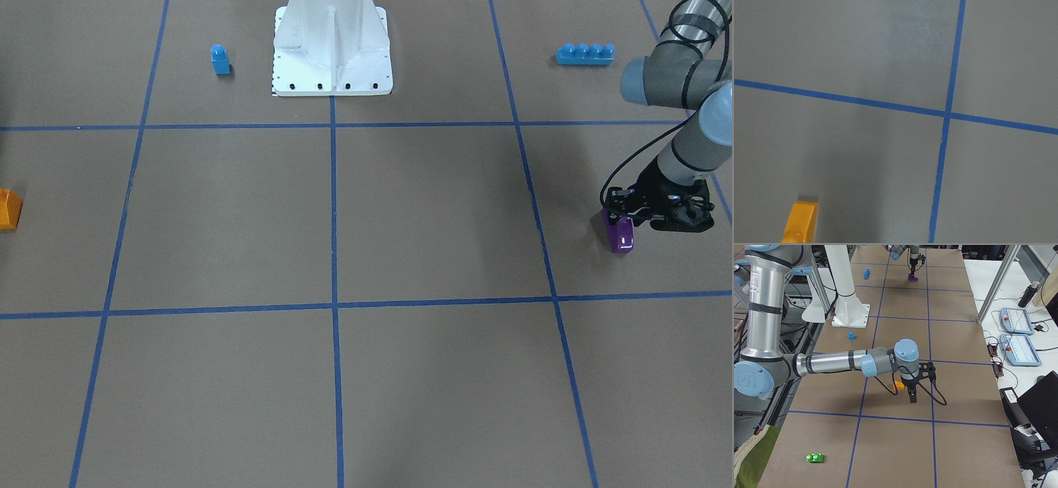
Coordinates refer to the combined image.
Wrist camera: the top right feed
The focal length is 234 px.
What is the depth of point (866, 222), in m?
0.358
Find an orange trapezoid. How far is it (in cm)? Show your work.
Position in the image: (800, 223)
Opposite edges: (787, 221), (815, 225)
Apparent size = √((815 − 787)² + (225 − 221)²) = 28 px
True size ≈ 4.0 cm
Depth = focal length × true size / apparent size = 234 × 4.0 / 28 = 33.4 cm
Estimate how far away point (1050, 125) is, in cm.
37.9
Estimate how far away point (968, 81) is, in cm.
38.6
